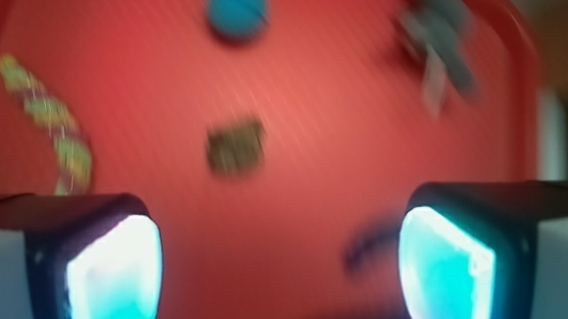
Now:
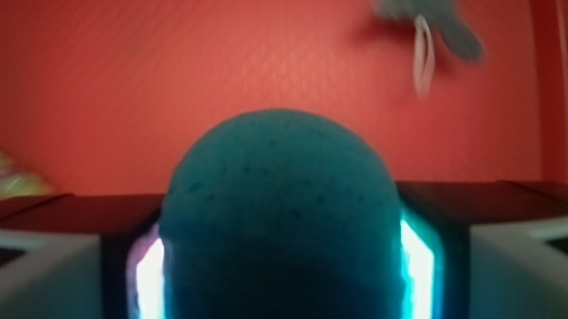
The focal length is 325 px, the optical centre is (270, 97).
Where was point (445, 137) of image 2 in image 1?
[438, 159]
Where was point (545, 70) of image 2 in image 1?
[520, 120]
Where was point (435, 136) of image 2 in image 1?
[430, 156]
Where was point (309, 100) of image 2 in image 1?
[333, 104]
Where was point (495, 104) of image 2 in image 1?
[479, 140]
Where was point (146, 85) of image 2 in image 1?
[197, 60]
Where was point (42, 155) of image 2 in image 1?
[80, 100]
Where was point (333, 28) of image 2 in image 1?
[361, 51]
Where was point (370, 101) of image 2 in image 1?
[382, 116]
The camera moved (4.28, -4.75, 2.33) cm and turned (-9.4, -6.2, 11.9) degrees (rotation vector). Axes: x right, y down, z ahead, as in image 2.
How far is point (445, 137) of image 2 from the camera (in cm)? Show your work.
Same point in image 1: (438, 159)
Lens distortion: small
Without the rotation = (438, 159) rotated by (9.4, 6.2, -11.9) degrees = (488, 66)
Disparity in y = 66 - 137 = -71 px
Pixels from centre = 66 - 97 = -31 px
Depth = (focal length × move down - pixels from centre × move ahead) / disparity = (325 × (-4.75) - (-31) × 2.33) / (-71) = (-1543.75 - (-72.23)) / (-71) = -1471.52 / (-71) = 20.7 cm
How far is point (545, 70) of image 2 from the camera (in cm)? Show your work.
Same point in image 1: (520, 120)
Lens distortion: too large to triangulate
Depth by eye ≈ 20.2 cm
